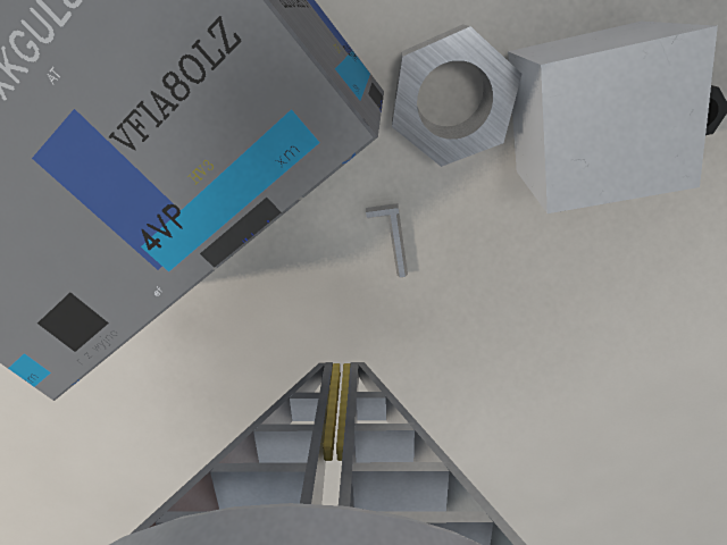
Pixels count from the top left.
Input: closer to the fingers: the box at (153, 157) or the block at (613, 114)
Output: box
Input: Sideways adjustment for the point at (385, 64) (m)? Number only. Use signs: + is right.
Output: 0.012
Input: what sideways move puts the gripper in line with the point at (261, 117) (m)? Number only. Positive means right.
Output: -0.018
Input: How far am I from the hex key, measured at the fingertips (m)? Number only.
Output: 0.085
